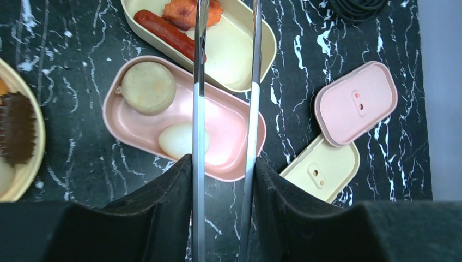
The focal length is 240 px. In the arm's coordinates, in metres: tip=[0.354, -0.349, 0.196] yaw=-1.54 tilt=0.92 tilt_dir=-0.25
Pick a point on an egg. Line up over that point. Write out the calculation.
Egg: pixel (175, 137)
Going straight down, the gripper lands at: (186, 148)
Offset right in the picture ~ -0.011 m
Offset up in the picture ~ 0.012 m
Picture right, in the arm's axes = (cos(yaw), sin(yaw)) = (cos(-1.54), sin(-1.54)) = (0.031, -1.000)
Picture up, in the arm's axes = (-sin(yaw), cos(yaw)) = (1.000, 0.031)
Move = offset right * picture right + offset up * picture up = -0.011 * (0.031, -1.000) + 0.012 * (1.000, 0.031) = (0.012, 0.011) m
New position = tip + move = (0.354, -0.349) + (0.012, 0.011) = (0.366, -0.338) m
Distance to move = sqrt(0.012**2 + 0.011**2) = 0.016 m
Lined up before the move (within 0.02 m)? 0.016 < 0.02, so yes
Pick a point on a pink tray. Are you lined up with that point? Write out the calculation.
Pink tray: pixel (135, 128)
Going straight down, the gripper lands at: (186, 148)
Offset right in the picture ~ -0.054 m
Offset up in the picture ~ 0.023 m
Picture right, in the arm's axes = (cos(yaw), sin(yaw)) = (cos(-1.54), sin(-1.54)) = (0.031, -1.000)
Picture up, in the arm's axes = (-sin(yaw), cos(yaw)) = (1.000, 0.031)
Move = offset right * picture right + offset up * picture up = -0.054 * (0.031, -1.000) + 0.023 * (1.000, 0.031) = (0.021, 0.055) m
New position = tip + move = (0.354, -0.349) + (0.021, 0.055) = (0.375, -0.294) m
Distance to move = sqrt(0.021**2 + 0.055**2) = 0.059 m
Lined up (within 0.02 m)? 0.059 >= 0.02, so no
